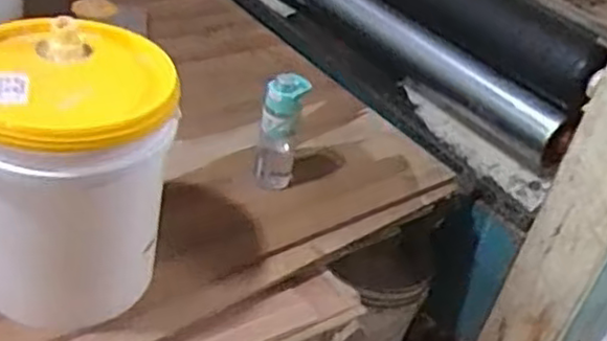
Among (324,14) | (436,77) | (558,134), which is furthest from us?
(324,14)

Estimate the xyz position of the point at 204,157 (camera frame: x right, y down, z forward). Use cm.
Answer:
(-20.2, -2.7, 147.6)

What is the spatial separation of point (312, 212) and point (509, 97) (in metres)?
0.61

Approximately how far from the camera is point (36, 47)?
39.50 inches

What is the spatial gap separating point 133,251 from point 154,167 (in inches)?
6.66

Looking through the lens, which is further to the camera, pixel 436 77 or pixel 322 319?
pixel 436 77

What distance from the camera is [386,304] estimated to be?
5.439 feet

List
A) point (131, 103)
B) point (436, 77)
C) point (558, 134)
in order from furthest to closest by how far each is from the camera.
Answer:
point (436, 77)
point (558, 134)
point (131, 103)

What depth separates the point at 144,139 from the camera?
889mm

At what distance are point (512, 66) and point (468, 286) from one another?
0.55 meters

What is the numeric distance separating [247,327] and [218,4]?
0.86 metres

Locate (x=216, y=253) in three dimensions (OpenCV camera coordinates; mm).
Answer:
(-158, 150, 1309)

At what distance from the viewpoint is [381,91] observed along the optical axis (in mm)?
1895

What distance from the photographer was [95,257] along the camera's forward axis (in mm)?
1070

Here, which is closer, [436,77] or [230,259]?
[230,259]

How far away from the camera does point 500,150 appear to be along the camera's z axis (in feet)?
5.61

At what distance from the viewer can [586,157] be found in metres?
1.41

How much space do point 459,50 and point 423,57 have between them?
9.4cm

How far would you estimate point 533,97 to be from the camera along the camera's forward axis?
5.463ft

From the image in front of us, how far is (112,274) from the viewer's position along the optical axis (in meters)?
1.09

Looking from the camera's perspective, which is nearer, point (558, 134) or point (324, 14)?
point (558, 134)

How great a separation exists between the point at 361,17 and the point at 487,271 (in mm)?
771

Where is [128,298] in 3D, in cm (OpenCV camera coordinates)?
(-27.1, 19.8, 112.9)
